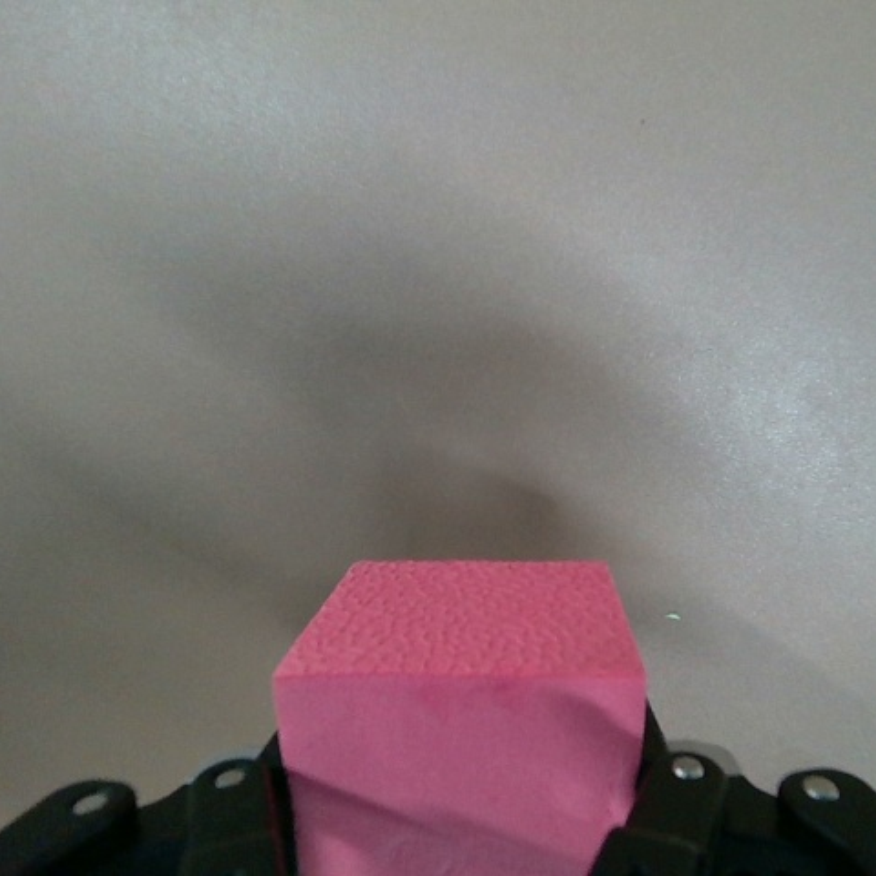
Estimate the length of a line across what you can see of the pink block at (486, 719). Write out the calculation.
Actual size ≈ 5.9 cm
Endpoints: (278, 719), (643, 719)
Apparent size = 643 - 278 = 365 px
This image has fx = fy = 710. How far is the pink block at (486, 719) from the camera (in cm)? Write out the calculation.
Depth = focal length * actual size / apparent size = 710 * 5.9 / 365 = 11.5 cm
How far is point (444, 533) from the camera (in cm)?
22.4
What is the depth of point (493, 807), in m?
0.114
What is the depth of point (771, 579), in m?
0.214
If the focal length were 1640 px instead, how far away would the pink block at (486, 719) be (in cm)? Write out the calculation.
Depth = focal length * actual size / apparent size = 1640 * 5.9 / 365 = 26.5 cm
